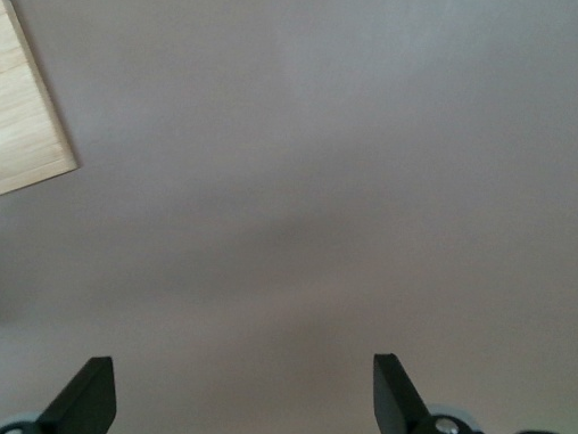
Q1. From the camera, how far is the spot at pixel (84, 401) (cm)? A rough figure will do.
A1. About 13 cm

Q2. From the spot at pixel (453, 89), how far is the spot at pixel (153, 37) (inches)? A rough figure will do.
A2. About 15 in

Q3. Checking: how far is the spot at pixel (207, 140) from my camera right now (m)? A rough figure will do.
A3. About 0.58 m

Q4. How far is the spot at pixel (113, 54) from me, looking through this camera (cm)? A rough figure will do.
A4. About 57 cm

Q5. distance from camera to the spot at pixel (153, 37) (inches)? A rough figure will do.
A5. About 22 in

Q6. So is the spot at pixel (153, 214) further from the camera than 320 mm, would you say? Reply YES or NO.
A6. YES

